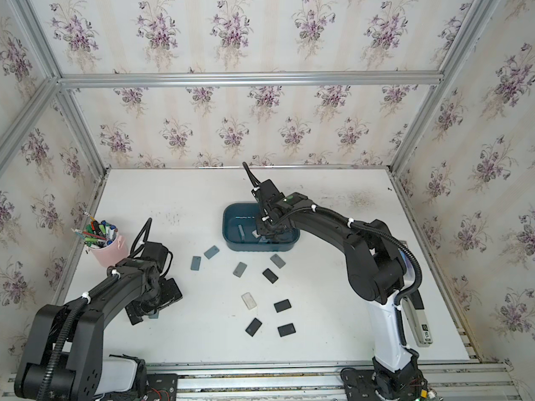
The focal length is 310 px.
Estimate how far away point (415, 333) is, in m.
0.823
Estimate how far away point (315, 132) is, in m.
1.160
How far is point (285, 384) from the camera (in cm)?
75.8
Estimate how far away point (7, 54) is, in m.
0.765
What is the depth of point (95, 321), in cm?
43.5
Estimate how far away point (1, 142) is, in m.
0.731
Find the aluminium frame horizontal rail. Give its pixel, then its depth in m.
(204, 79), 0.971 m
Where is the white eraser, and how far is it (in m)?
(250, 303), 0.872 m
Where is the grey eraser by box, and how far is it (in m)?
(280, 263), 0.962 m
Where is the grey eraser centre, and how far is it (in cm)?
(241, 267), 94.9 cm
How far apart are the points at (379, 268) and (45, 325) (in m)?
0.535
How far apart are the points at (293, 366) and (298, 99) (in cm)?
82.1
